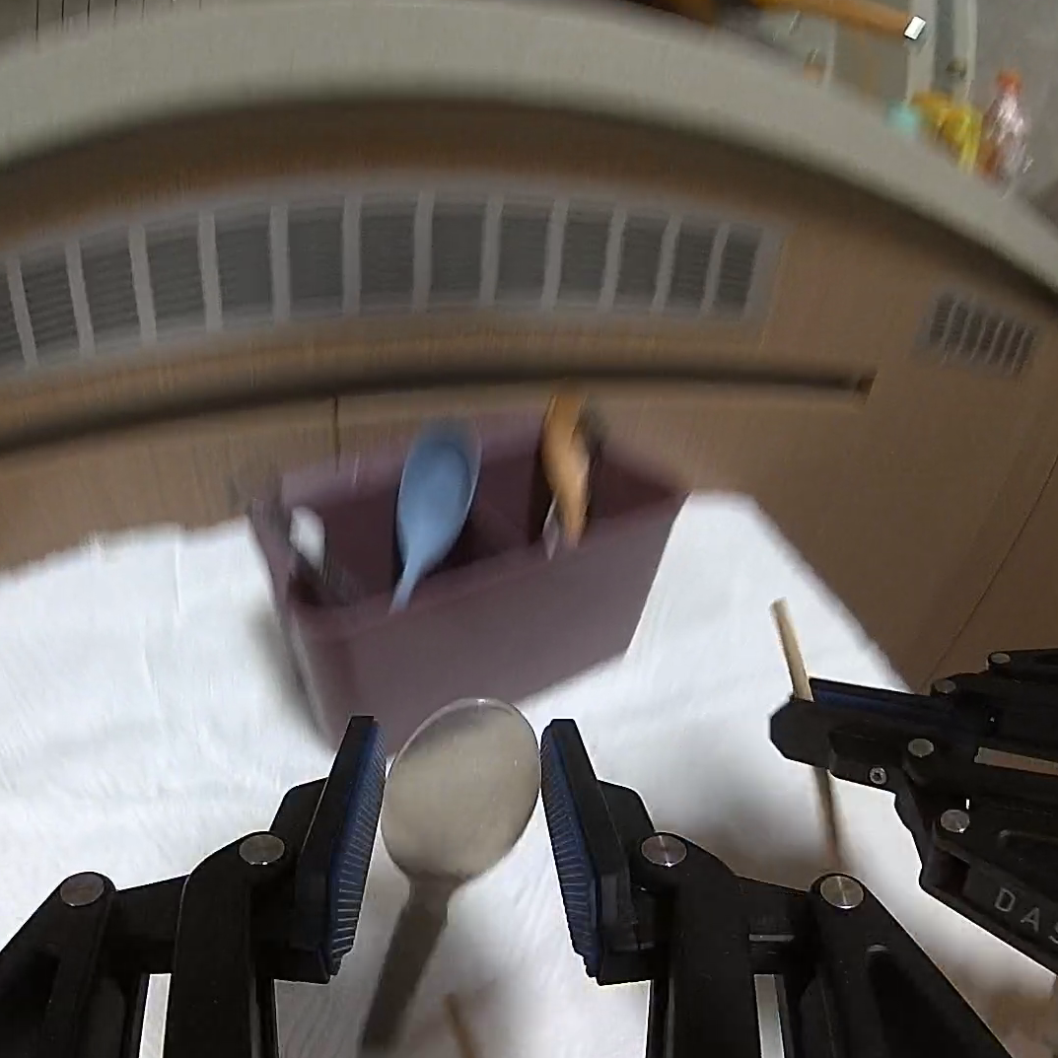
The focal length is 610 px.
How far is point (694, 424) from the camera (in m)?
0.408
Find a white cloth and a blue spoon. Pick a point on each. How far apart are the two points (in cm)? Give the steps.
White cloth: pixel (124, 718), depth ≈ 27.8 cm
Blue spoon: pixel (443, 459), depth ≈ 27.2 cm
Gap across the image ≈ 21.1 cm
Depth gap = 27.8 − 27.2 = 0.6 cm
Total distance = √(gap across the image² + depth gap²) = √(21.1² + 0.6²) = 21.1 cm
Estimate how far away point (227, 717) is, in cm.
28.5
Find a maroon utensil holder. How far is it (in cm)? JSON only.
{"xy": [508, 620], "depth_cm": 25.2}
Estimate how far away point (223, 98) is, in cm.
19.8
